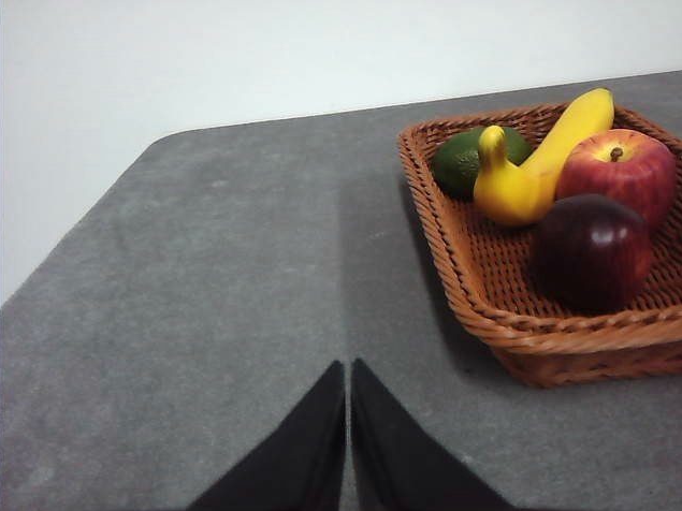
Next: the banana seen at (x=539, y=160) or the red apple seen at (x=620, y=172), which is closer to the camera?
The red apple.
The banana seen at (x=539, y=160) from the green fruit seen at (x=464, y=160), distance?
Approximately 57 millimetres.
How far off is the green fruit seen at (x=464, y=160) from whoever took this picture?
Approximately 389 millimetres.
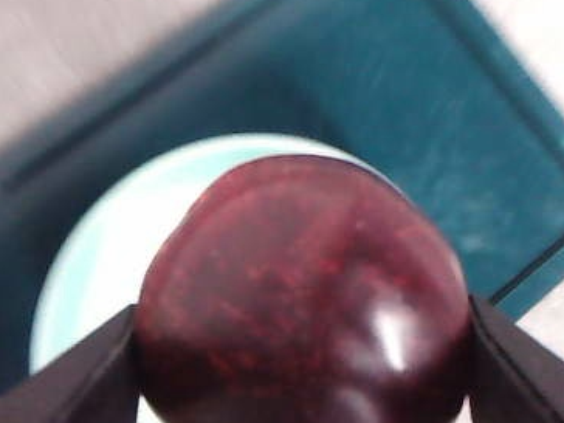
Next: the dark tray seen at (x=419, y=87) or the plum seen at (x=302, y=347), which is closer to the camera?
The plum.
The point at (x=499, y=99) from the bowl seen at (x=95, y=276), distance?
Approximately 167 millimetres.
How far off is the bowl seen at (x=95, y=276) from whoever took this picture?
Approximately 220 millimetres.
